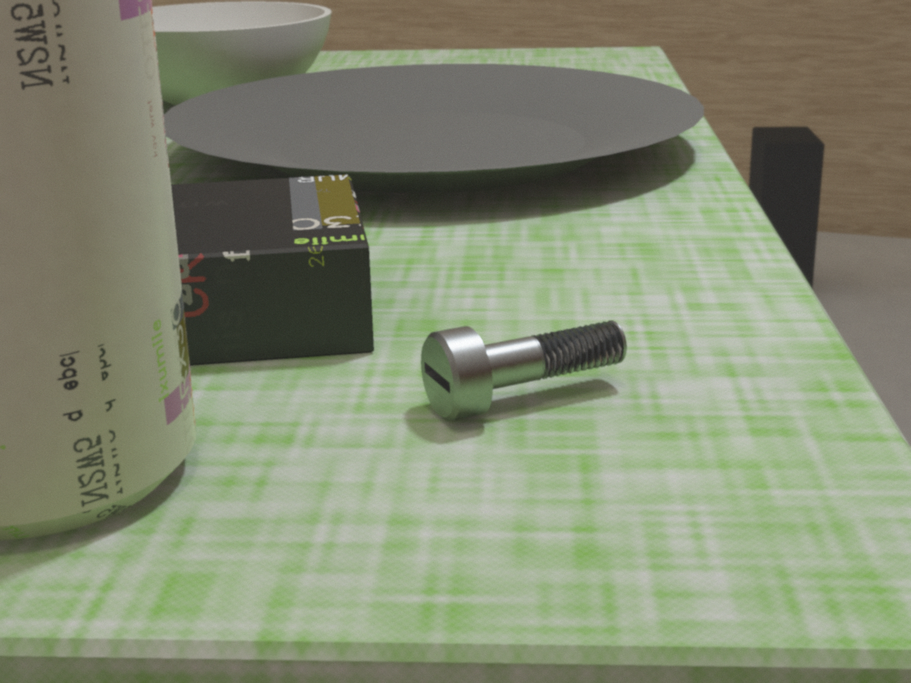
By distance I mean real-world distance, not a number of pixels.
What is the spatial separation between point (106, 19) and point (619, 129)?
312 mm

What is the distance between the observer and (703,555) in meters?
0.217

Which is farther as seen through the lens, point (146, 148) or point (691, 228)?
point (691, 228)

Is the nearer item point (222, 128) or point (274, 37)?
point (222, 128)

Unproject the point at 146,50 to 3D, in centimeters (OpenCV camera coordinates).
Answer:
(-5.2, -4.9, 21.7)

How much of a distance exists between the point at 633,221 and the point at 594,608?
0.221 metres

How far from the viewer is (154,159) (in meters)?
0.222

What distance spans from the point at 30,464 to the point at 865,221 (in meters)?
3.128

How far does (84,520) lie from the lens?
0.228 m

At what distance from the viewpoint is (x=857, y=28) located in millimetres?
2990

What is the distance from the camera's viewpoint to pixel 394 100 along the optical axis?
0.561m

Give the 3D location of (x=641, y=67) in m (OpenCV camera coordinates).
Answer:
(0.098, -0.144, 0.674)

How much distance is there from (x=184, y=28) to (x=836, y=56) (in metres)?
2.650

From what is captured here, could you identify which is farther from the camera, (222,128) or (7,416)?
(222,128)

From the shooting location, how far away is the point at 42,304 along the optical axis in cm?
20.9

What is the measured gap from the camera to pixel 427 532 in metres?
0.226

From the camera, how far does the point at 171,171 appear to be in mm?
482
